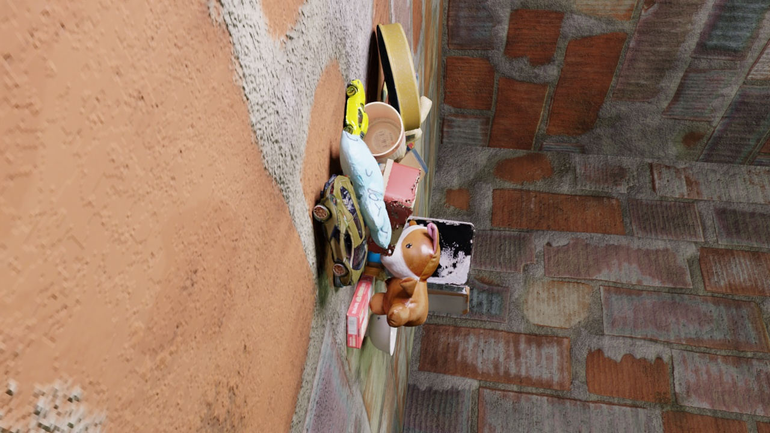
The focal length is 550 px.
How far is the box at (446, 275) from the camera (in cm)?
116.0
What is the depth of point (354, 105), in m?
0.814
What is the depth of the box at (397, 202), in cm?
91.3
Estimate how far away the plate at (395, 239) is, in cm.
133.5
